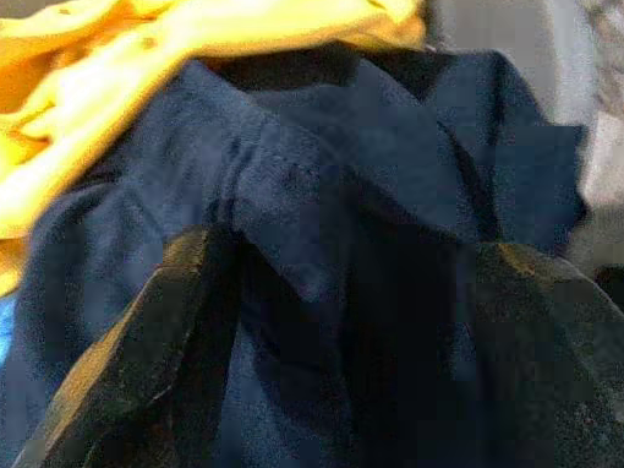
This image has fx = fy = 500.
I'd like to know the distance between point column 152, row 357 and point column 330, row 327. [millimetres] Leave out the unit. 39
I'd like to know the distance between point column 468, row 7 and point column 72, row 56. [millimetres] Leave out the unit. 193
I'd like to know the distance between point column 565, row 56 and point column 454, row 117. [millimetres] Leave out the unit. 56
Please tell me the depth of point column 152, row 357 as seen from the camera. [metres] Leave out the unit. 0.064
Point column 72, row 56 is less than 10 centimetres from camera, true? No
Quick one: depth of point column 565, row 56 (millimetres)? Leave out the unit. 187
